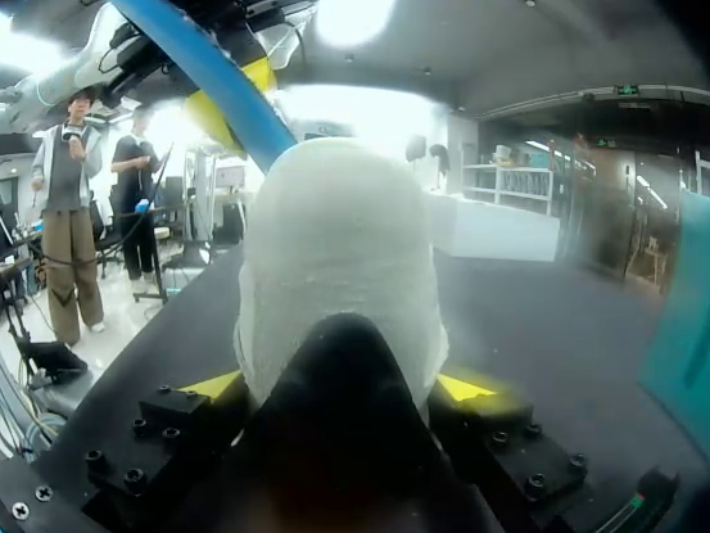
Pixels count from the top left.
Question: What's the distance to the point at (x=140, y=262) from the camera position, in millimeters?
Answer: Its depth is about 1905mm.

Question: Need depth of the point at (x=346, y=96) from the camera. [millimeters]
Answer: About 4184mm from the camera.

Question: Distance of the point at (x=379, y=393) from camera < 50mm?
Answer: no

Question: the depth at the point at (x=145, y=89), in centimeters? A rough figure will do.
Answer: Depth: 304cm.

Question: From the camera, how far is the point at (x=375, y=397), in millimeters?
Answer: I'd estimate 72mm.

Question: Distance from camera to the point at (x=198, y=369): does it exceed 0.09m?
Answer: yes

